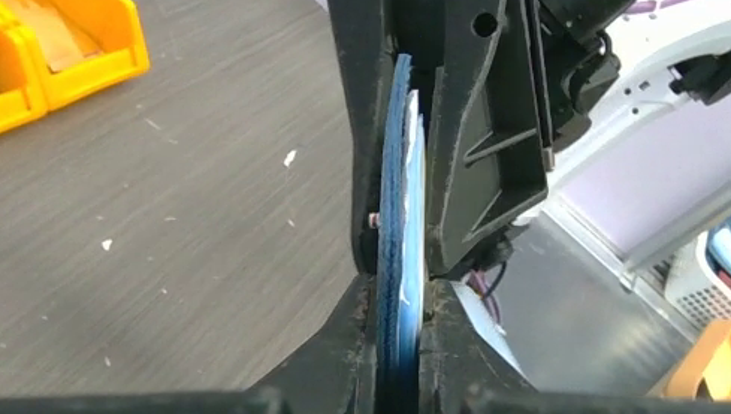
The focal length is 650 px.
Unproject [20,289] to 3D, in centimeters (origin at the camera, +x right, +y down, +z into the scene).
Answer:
(-26.3, 6.3, 50.8)

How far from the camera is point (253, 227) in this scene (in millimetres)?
653

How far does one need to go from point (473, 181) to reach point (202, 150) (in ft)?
1.721

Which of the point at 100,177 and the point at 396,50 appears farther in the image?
the point at 100,177

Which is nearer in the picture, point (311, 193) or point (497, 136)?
point (497, 136)

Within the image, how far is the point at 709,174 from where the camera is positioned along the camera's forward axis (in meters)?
0.826

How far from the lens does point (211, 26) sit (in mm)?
798

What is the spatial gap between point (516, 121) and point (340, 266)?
47.9 centimetres

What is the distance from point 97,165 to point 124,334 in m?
0.168

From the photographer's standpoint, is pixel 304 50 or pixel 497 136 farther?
pixel 304 50

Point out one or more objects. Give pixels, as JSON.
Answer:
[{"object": "blue card holder", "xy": [398, 190]}]

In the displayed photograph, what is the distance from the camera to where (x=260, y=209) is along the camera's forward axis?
670 mm

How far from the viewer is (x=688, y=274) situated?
3.002ft

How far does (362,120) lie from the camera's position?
0.200 m

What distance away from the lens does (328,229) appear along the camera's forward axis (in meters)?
0.701

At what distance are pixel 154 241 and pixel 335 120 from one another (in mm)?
303

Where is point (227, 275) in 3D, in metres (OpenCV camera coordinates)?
(-0.126, 0.063, 0.605)

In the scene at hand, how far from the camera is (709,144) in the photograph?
2.647 ft
